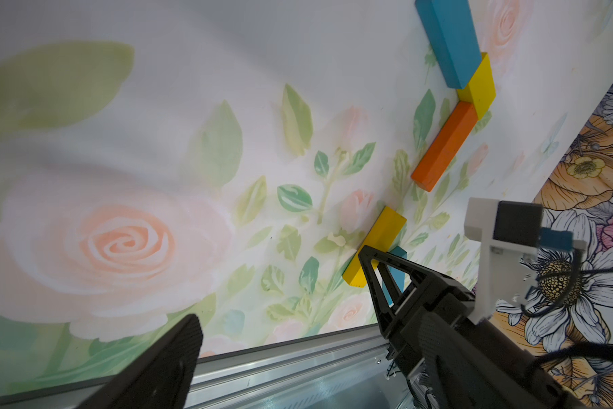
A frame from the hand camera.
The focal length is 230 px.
Straight-line range from the fingertips to the orange bar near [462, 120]: 23.8 centimeters.
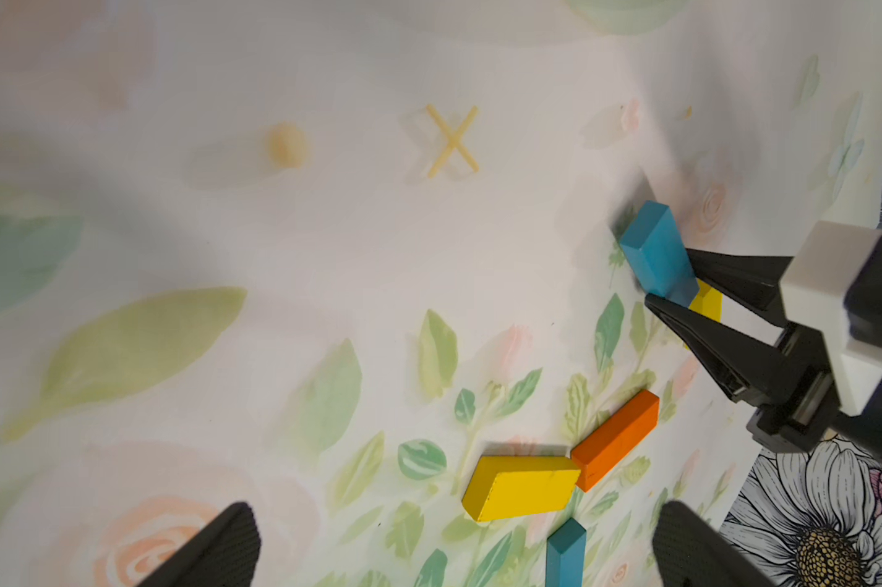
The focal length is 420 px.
Straight-line range from the fingertips to the yellow block near [518, 485]: 15.5 centimeters.
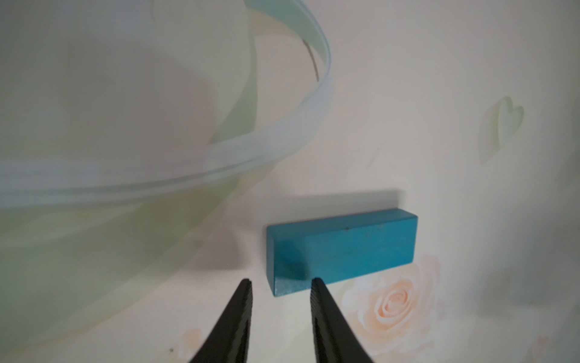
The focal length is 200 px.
Straight-line range from the fingertips to the blue block: 3.3 centimeters.
